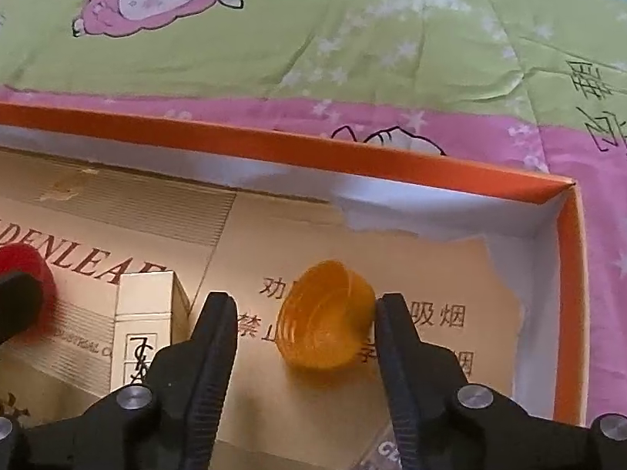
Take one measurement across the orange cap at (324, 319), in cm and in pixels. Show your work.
Real size: about 3.2 cm
Opposite edges: (317, 373), (333, 261)
Size in the image = sqrt((333 - 317)^2 + (373 - 261)^2) = 113 px
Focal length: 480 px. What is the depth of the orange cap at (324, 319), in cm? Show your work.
Depth = focal length * real size / size in the image = 480 * 3.2 / 113 = 13.6 cm
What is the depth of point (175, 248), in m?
0.157
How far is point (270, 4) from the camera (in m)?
0.246
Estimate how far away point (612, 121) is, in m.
0.184
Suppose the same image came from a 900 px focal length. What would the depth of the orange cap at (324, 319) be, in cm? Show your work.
Depth = focal length * real size / size in the image = 900 * 3.2 / 113 = 25.5 cm
